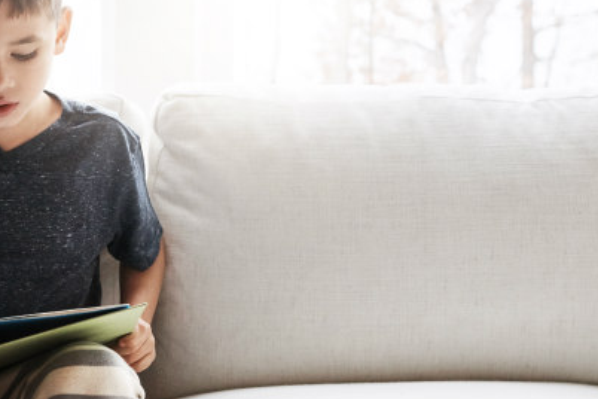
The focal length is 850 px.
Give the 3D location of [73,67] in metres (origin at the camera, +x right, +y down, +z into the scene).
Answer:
(-0.54, -0.32, 2.00)

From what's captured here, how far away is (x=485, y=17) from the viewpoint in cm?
202

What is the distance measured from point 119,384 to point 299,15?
1.27m

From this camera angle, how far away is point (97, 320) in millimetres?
842

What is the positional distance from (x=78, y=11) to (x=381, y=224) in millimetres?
1115

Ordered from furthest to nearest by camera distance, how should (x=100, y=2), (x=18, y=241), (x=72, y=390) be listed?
(x=100, y=2), (x=18, y=241), (x=72, y=390)

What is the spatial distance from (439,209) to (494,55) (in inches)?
35.5

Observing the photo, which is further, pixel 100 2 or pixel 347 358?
pixel 100 2

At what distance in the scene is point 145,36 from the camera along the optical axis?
1.83 m

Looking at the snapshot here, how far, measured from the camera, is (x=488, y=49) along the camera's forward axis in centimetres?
203

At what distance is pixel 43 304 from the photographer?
1.11 metres

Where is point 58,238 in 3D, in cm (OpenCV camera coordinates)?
(-31, 5, 109)

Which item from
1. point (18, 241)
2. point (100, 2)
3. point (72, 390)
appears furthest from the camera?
point (100, 2)

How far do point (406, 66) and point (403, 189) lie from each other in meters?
0.84

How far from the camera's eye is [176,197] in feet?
4.09

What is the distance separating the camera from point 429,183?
4.12ft

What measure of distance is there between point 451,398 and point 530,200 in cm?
33

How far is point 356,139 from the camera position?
4.18 ft

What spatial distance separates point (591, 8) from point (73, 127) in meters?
1.37

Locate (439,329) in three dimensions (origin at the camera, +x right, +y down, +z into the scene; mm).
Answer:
(194, 181, 1222)

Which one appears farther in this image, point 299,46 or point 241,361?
point 299,46

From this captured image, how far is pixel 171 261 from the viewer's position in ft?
3.98
